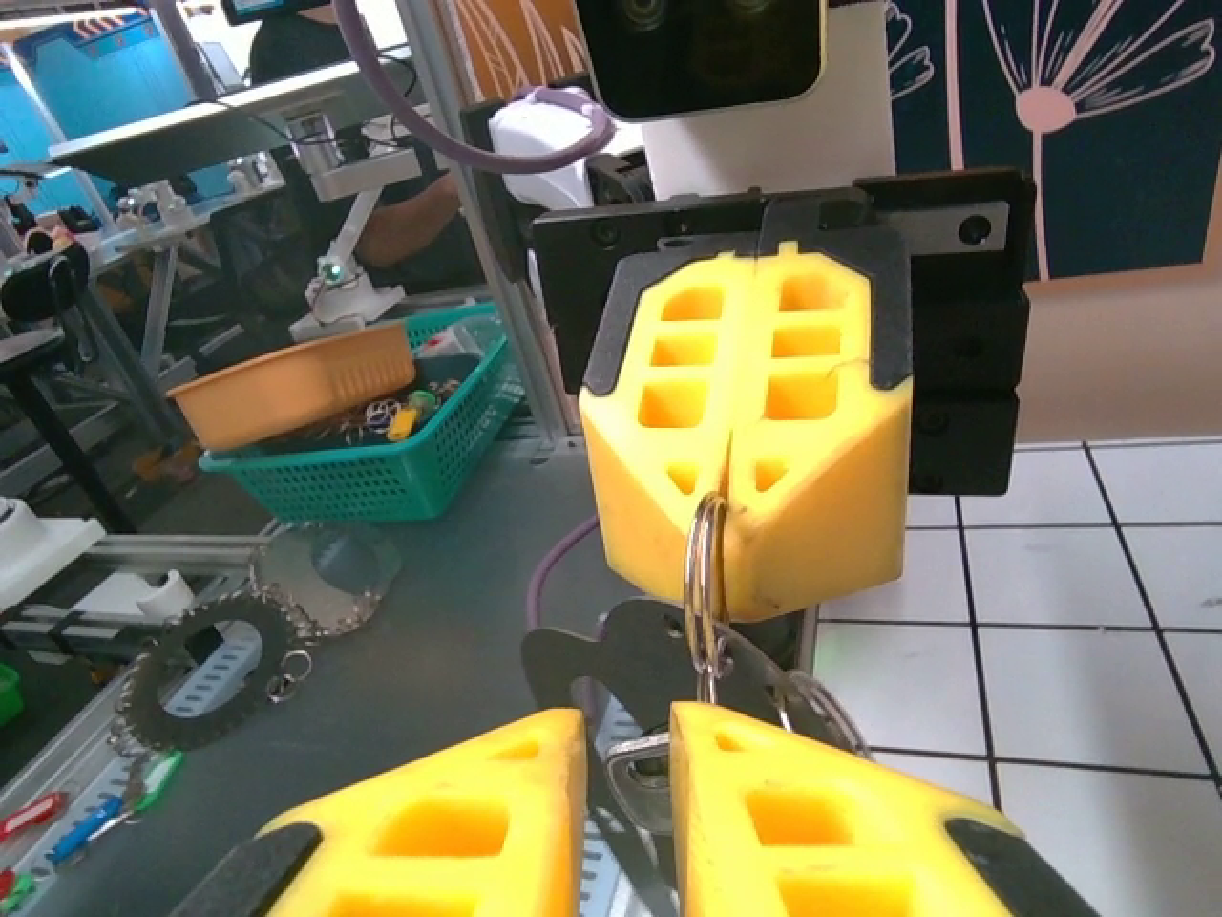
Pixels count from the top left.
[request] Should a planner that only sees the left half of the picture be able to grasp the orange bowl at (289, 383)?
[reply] Yes.
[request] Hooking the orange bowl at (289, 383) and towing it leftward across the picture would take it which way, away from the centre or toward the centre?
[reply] Away from the centre.
